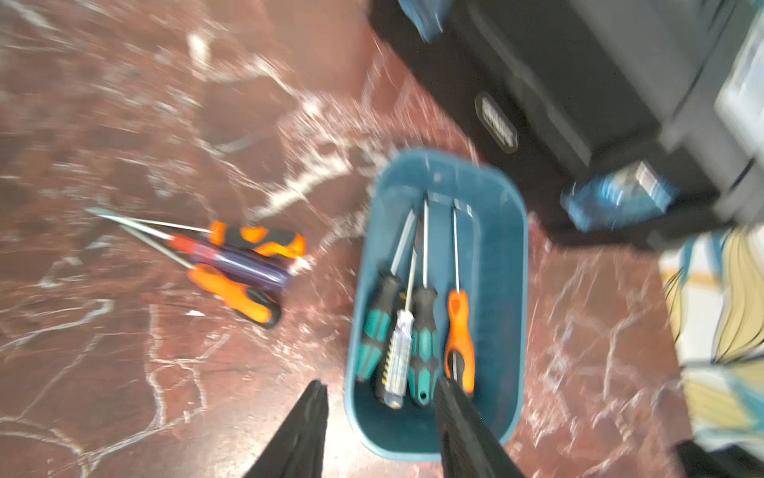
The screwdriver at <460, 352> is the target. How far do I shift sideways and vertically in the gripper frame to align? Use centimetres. 8.1 cm to the right, 13.3 cm down
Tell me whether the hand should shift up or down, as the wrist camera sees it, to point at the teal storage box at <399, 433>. down
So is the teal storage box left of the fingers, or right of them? right
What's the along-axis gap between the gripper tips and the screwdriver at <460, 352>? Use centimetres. 13.2 cm
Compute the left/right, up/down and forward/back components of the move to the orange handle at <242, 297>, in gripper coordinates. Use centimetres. 11.9 cm to the left, 5.9 cm down, 12.2 cm forward
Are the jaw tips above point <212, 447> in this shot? yes
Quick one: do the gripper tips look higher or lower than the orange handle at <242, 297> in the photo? lower
